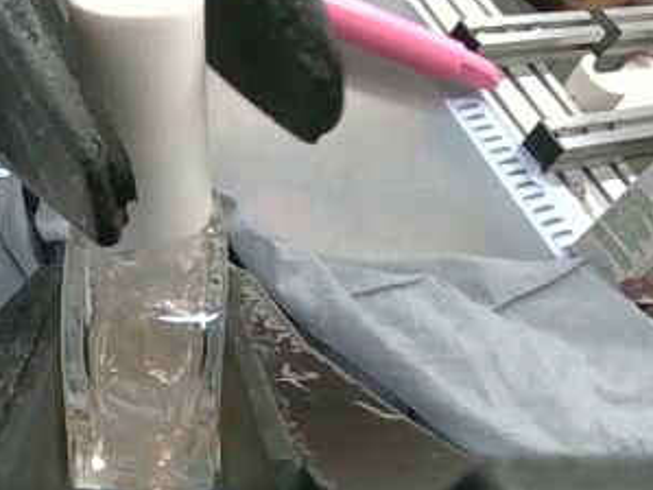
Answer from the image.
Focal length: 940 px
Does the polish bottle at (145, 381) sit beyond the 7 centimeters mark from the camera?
Yes.
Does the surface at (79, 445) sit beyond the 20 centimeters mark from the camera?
No.
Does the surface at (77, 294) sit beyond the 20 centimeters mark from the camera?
No.
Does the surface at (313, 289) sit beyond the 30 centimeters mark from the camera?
Yes.
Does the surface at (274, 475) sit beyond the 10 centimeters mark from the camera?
No.
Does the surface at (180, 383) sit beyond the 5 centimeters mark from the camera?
Yes.
